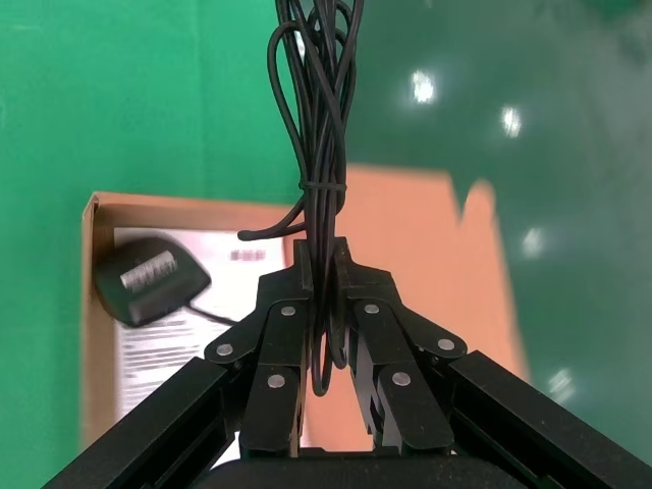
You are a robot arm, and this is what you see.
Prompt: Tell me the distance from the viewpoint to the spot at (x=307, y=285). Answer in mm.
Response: 127 mm

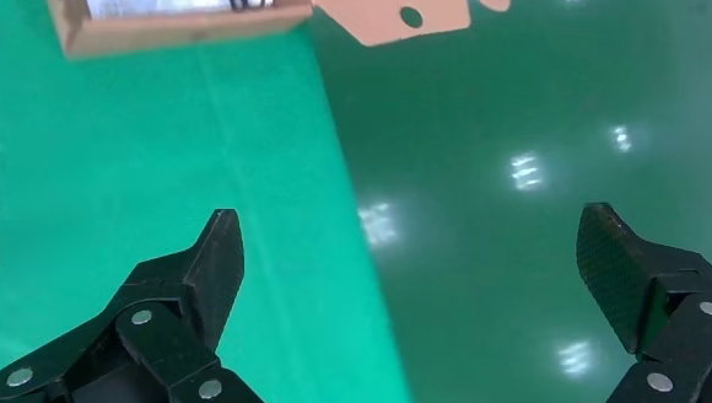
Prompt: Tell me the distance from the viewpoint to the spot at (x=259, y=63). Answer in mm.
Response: 446 mm

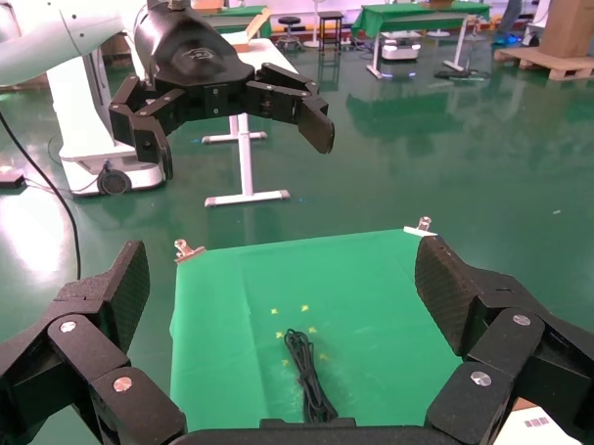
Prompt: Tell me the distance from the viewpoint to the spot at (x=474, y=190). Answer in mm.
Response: 1354 mm

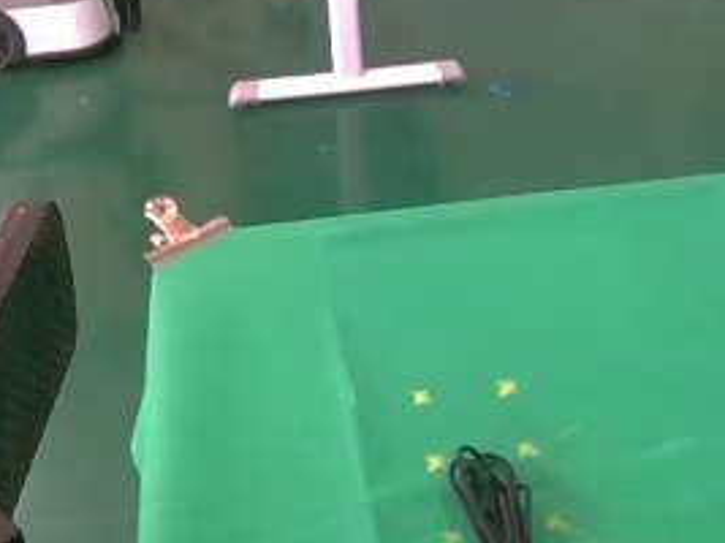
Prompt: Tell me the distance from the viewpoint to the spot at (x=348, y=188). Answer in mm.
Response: 1111 mm

